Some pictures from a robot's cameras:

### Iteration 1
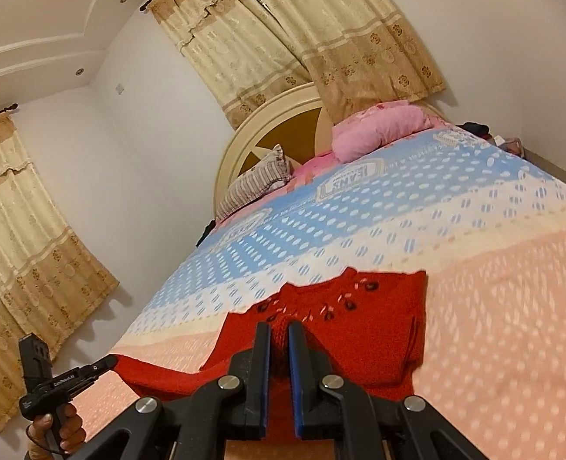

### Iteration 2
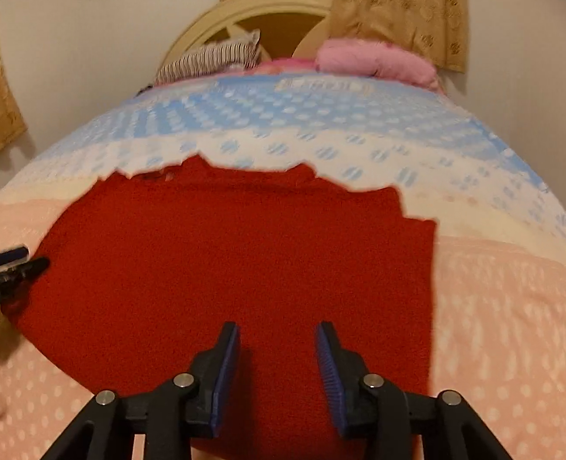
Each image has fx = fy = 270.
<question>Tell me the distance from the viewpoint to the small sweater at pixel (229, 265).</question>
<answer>0.7 feet</answer>
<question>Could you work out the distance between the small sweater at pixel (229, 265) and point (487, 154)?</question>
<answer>1.7 feet</answer>
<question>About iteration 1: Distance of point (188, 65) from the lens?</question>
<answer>5.9 feet</answer>
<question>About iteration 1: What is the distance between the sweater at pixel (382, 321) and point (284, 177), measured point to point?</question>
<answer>4.7 feet</answer>
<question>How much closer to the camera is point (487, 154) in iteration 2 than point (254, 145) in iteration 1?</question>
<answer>5.1 feet</answer>
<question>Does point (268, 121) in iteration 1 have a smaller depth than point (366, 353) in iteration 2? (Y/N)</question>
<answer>N</answer>
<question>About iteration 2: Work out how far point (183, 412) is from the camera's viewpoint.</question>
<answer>0.2 feet</answer>
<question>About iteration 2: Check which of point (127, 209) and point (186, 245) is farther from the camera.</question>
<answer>Point (127, 209)</answer>
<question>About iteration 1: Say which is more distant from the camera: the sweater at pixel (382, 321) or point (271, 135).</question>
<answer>Point (271, 135)</answer>
